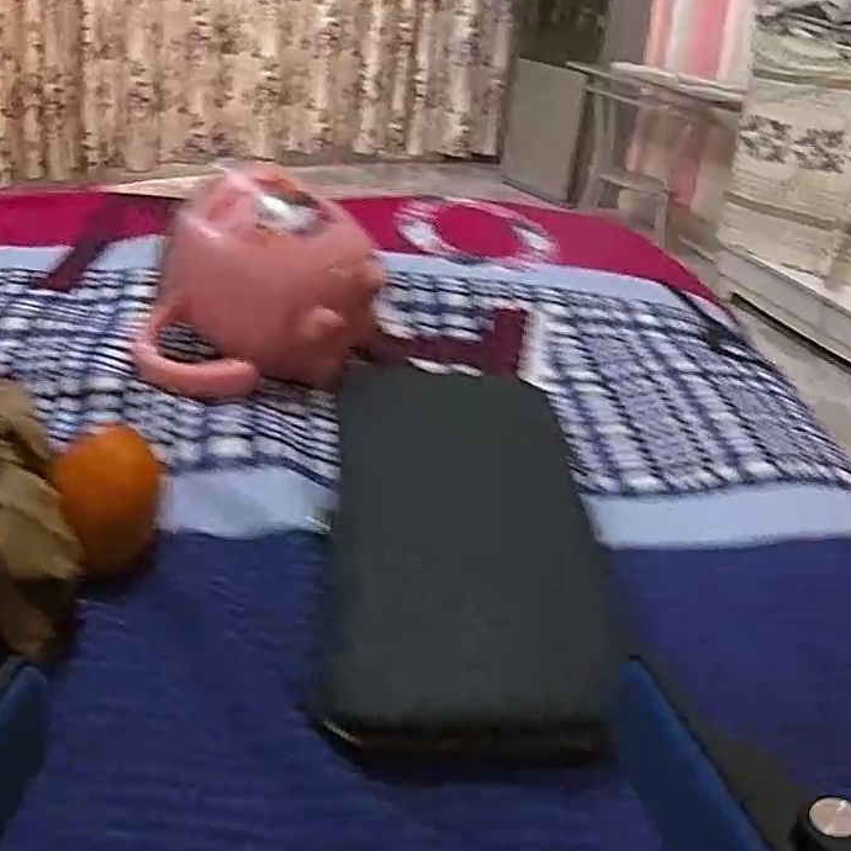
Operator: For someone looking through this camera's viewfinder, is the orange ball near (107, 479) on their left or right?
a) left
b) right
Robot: a
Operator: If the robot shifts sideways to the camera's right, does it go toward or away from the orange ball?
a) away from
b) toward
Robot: a
